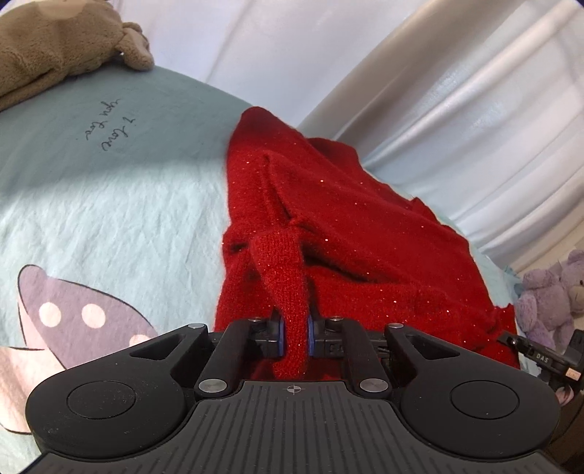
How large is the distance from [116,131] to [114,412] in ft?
0.812

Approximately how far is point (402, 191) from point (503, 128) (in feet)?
0.874

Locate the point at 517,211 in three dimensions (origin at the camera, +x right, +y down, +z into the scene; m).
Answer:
(0.610, -0.083, 0.547)

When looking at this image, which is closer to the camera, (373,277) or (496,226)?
(373,277)

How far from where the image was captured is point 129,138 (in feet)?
0.683

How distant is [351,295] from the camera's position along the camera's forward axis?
0.187 meters

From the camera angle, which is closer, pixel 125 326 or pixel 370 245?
pixel 125 326

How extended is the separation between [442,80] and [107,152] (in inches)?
18.79

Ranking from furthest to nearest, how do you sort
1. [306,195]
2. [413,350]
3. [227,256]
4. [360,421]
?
[306,195] → [227,256] → [413,350] → [360,421]

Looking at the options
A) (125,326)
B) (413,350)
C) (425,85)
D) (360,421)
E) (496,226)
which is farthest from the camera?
(496,226)

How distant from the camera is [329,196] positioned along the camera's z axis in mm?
246

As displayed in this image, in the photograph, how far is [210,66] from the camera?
0.339 meters

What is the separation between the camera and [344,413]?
0.051m

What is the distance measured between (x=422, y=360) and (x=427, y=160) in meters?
0.511

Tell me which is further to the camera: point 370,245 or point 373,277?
point 370,245

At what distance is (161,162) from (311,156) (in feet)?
0.512

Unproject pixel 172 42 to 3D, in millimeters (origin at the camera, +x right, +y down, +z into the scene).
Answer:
(-181, -305, 303)

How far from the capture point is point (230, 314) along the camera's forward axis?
152 mm

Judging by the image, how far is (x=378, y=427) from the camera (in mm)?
46

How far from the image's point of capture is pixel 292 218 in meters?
0.188

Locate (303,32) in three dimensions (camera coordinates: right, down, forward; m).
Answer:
(0.017, -0.290, 0.296)

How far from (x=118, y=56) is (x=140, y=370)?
372mm

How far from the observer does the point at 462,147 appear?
0.441 metres
